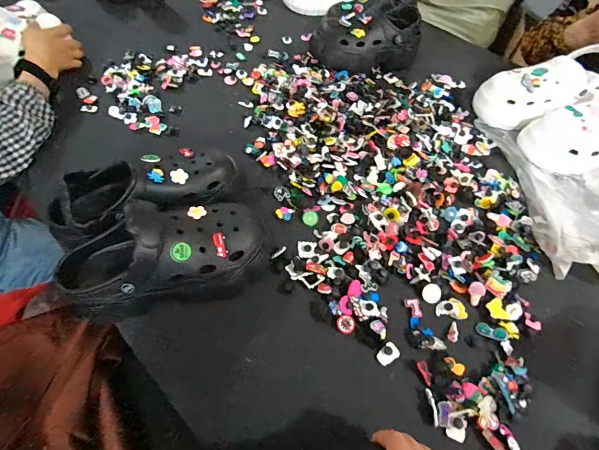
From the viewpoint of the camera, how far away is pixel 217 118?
0.674 metres

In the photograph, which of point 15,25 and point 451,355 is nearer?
point 451,355

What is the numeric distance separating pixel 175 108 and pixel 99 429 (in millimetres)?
655

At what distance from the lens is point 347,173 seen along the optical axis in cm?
60.0

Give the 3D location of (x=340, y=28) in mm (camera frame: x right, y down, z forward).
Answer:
(85, -406, 684)

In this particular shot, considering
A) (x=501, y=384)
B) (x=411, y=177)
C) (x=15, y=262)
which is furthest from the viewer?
(x=15, y=262)

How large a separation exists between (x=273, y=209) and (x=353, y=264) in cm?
16.0

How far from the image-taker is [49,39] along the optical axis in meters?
0.675

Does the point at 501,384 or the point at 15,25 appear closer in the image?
the point at 501,384

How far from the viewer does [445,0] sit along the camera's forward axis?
171.3cm

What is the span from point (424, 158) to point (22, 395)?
3.046 ft

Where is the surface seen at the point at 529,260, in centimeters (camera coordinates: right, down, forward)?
(35.8, 5.5, 51.4)

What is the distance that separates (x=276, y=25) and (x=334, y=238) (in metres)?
0.637

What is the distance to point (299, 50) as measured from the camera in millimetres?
820

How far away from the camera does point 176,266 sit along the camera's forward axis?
0.419 m

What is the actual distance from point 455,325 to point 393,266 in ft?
0.377

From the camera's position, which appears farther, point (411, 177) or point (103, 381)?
point (103, 381)

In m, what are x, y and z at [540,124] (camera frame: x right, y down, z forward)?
(0.424, -0.175, 0.580)

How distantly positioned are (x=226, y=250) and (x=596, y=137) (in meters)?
0.634

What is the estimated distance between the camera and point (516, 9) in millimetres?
1759

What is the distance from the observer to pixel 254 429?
41.3 cm

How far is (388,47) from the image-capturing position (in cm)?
71.5

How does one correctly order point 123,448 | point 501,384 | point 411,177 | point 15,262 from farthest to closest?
point 15,262, point 123,448, point 411,177, point 501,384
